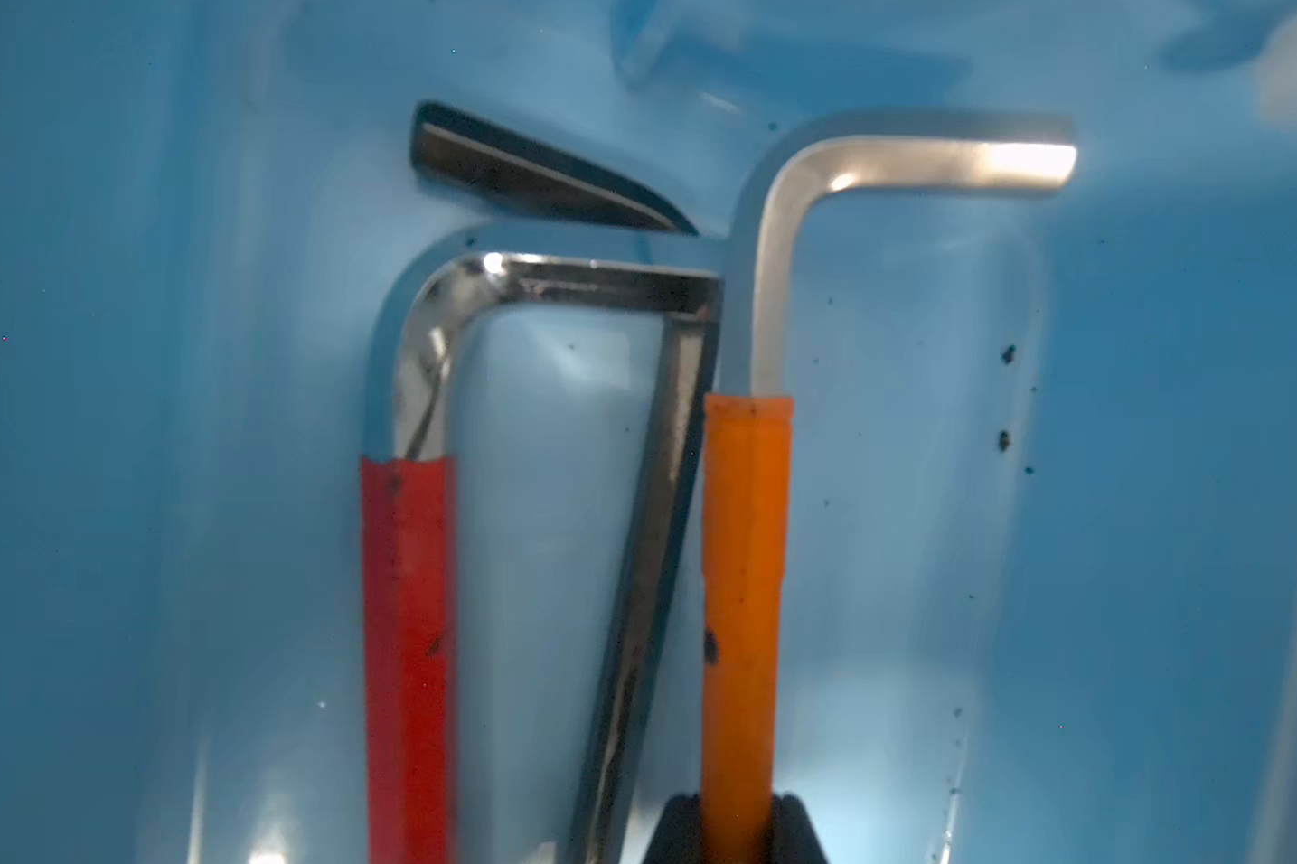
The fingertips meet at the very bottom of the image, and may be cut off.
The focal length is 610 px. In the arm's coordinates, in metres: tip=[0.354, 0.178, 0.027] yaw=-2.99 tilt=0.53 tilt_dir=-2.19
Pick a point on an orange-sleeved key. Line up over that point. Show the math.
Orange-sleeved key: at (747, 565)
Where the gripper would land: (730, 830)
Gap right in the image: about -0.004 m
Gap up in the image: about 0.042 m
Image right, in the arm's axes = (cos(yaw), sin(yaw)) = (cos(-2.99), sin(-2.99)) = (-0.989, -0.151)
Image up, in the arm's axes = (-sin(yaw), cos(yaw)) = (0.151, -0.989)
Move = gap right * image right + gap up * image up = -0.004 * (-0.989, -0.151) + 0.042 * (0.151, -0.989) = (0.010, -0.041) m
New position = tip + move = (0.354, 0.178) + (0.010, -0.041) = (0.364, 0.137) m
Distance to move = sqrt(0.010^2 + (-0.041)^2) = 0.042 m
Lined up before the move (within 0.02 m)? 0.042 >= 0.02, so no
